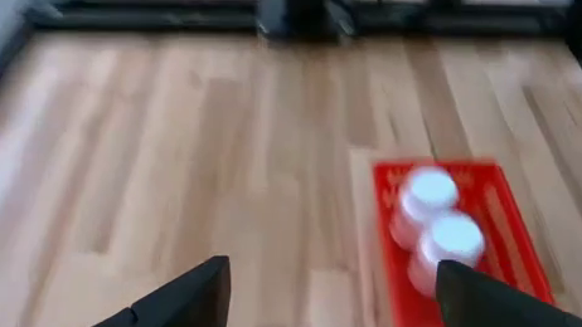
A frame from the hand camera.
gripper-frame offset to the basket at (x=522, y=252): right 16 centimeters, down 8 centimeters, forward 19 centimeters
